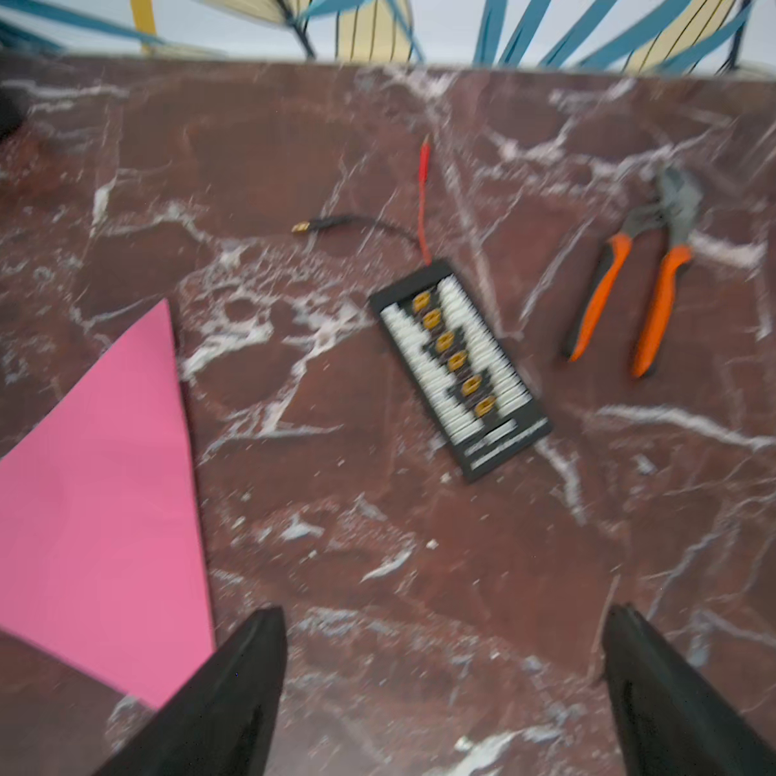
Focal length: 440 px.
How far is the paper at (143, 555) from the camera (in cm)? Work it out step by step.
Real size ≈ 17.5 cm
Edge pixels: (25, 437), (211, 623)
Size in the image = √((211 − 25)² + (623 − 437)²) = 263 px
Distance from the camera = focal length × real size ÷ size in the image = 440 × 17.5 ÷ 263 = 29.3 cm
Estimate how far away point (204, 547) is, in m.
0.276
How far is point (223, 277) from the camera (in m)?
0.338
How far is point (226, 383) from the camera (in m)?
0.310
